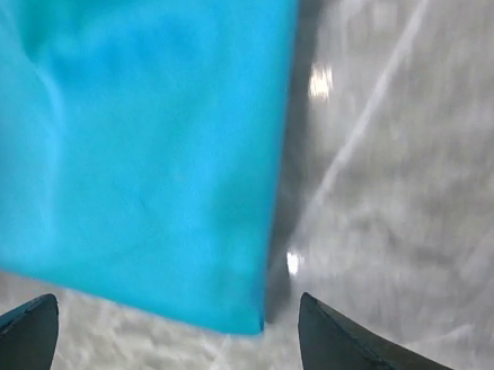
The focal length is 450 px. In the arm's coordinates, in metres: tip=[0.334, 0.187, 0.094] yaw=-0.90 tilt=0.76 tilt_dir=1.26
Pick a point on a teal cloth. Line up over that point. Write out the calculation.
Teal cloth: pixel (111, 113)
Spot straight below the gripper: (250, 258)
Error right in the image ≈ -0.072 m
Error up in the image ≈ 0.065 m
Image right, in the arm's axes = (cos(yaw), sin(yaw)) = (cos(-0.90), sin(-0.90)) = (0.622, -0.783)
Image up, in the arm's axes = (-sin(yaw), cos(yaw)) = (0.783, 0.622)
Move = error right * image right + error up * image up = -0.072 * (0.622, -0.783) + 0.065 * (0.783, 0.622) = (0.006, 0.097) m
New position = tip + move = (0.334, 0.187) + (0.006, 0.097) = (0.340, 0.284) m
Length of the move = sqrt(0.006^2 + 0.097^2) = 0.097 m
Already lined up (within 0.02 m)? 0.097 >= 0.02, so no
